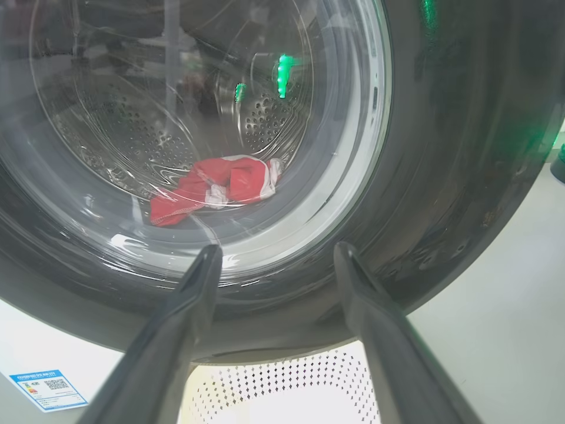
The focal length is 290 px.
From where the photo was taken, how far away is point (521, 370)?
51.0cm

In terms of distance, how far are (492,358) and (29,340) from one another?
0.733 m

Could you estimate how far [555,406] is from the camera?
0.458m

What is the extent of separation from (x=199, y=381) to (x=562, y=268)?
91.0 cm

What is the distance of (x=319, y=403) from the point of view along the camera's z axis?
46.2 centimetres

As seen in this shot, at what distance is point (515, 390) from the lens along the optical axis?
48.1 centimetres

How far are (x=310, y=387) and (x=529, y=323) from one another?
49.4cm

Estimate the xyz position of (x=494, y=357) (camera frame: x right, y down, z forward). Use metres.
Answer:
(0.395, 0.273, 0.531)

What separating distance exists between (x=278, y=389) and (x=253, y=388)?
0.139 feet

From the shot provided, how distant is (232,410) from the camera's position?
1.445 ft

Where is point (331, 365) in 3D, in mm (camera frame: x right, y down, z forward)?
(77, 243, 458)

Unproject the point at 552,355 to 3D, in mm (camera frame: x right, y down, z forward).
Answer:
(517, 276, 533)

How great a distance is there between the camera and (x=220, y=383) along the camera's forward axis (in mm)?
418

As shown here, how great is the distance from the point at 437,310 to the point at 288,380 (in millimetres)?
363

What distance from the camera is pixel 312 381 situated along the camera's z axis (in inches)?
18.45

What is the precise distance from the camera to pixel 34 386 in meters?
0.378

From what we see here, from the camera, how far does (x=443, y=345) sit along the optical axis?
1.800 feet

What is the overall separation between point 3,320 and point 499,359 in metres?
0.766
